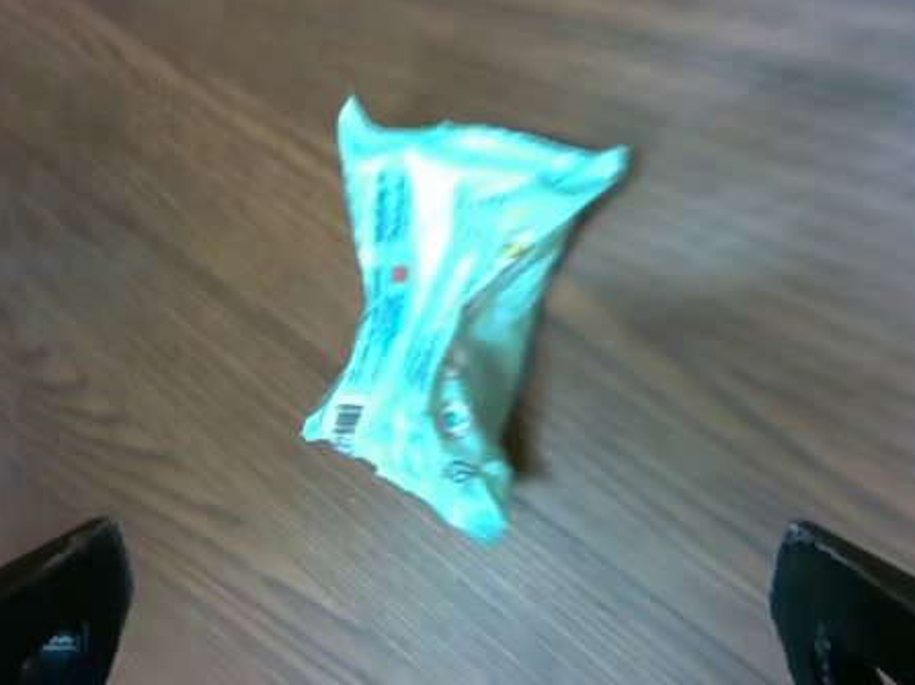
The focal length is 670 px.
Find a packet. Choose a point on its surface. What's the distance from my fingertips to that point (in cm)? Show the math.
Where the fingertips would meet: pixel (445, 557), depth ≈ 9.5 cm
Packet: pixel (468, 195), depth ≈ 18.8 cm
Ahead = object depth − fingertip depth = 18.8 − 9.5 = 9.3 cm
Right of the fingertips ≈ 0.6 cm
Down from the fingertips ≈ -6.8 cm
Distance = √(ahead² + right² + down²) = √(9.3² + 0.6² + (-6.8)²) = 11.5 cm
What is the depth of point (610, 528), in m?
0.212
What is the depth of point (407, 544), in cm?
25.0
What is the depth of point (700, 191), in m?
0.186
